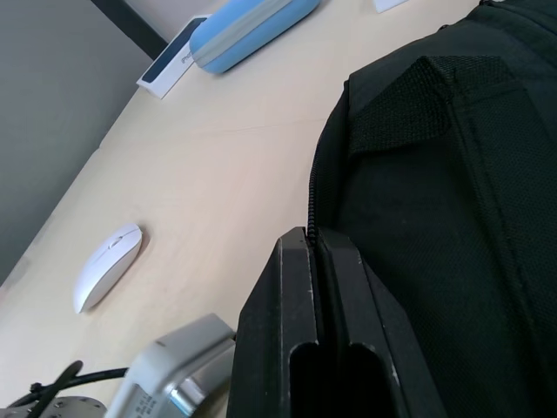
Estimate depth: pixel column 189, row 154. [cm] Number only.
39.4

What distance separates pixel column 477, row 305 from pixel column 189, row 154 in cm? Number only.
35.6

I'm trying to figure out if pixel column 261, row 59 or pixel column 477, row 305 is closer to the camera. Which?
pixel column 477, row 305

